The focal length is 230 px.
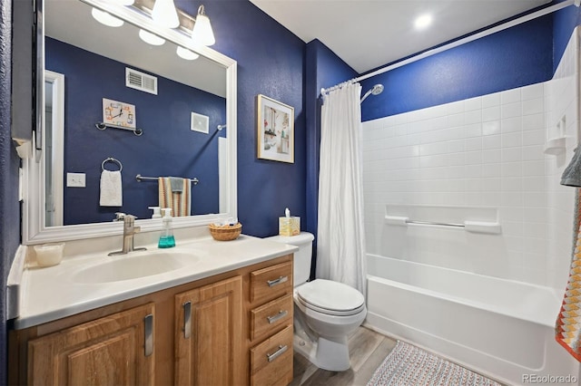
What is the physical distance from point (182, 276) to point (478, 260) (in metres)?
2.35

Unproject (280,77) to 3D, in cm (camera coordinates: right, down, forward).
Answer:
(-8, -97, 196)

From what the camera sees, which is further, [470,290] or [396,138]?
[396,138]

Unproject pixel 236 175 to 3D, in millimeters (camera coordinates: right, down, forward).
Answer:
(-373, -122, 1610)

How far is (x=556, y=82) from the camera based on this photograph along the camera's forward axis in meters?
1.60

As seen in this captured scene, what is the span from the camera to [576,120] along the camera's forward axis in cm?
118

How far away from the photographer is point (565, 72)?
4.67ft

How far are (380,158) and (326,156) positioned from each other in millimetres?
885

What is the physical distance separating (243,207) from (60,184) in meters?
0.95

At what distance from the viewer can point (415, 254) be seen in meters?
2.35

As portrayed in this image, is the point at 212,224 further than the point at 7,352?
Yes

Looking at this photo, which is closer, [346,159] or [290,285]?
[290,285]

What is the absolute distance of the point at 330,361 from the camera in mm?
1447

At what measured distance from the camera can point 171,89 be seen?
135 cm

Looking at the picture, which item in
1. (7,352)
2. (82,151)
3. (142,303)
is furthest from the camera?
(82,151)

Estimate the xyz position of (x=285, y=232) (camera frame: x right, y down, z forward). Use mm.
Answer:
(-39, 306, 1809)

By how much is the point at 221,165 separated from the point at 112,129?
599 millimetres

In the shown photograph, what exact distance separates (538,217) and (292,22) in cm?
247

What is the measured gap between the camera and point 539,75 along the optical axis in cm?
183

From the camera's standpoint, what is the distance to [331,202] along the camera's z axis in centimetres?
199

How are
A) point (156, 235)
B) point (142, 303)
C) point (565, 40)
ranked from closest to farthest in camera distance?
point (142, 303), point (156, 235), point (565, 40)

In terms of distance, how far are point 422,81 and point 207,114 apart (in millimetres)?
2163

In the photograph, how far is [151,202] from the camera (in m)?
1.25
